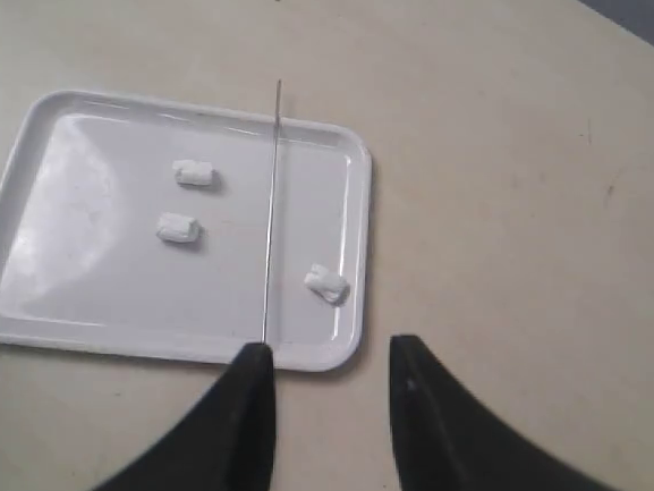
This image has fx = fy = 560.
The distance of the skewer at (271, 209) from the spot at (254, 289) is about 66 mm.
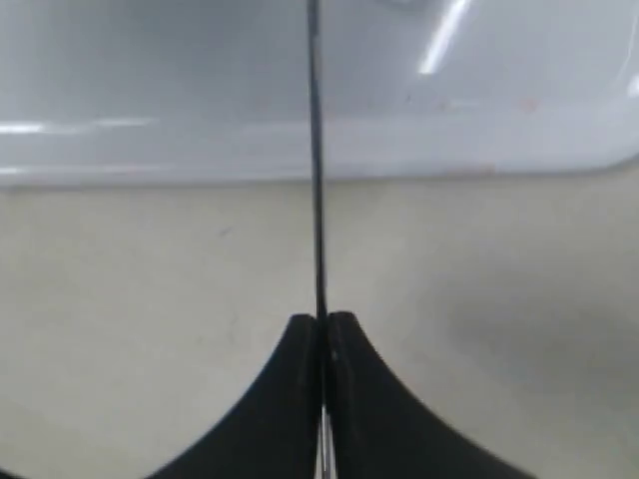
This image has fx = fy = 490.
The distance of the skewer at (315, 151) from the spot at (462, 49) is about 55 mm.
